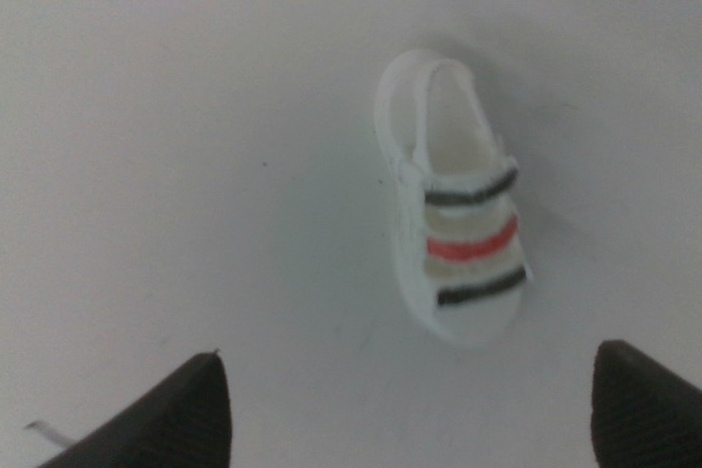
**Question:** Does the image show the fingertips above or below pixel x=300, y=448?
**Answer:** Above

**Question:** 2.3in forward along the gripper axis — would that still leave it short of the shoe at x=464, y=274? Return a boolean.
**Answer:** True

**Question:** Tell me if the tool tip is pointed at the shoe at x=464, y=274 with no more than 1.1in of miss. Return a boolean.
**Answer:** False

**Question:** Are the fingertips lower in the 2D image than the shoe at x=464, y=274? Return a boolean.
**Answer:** True

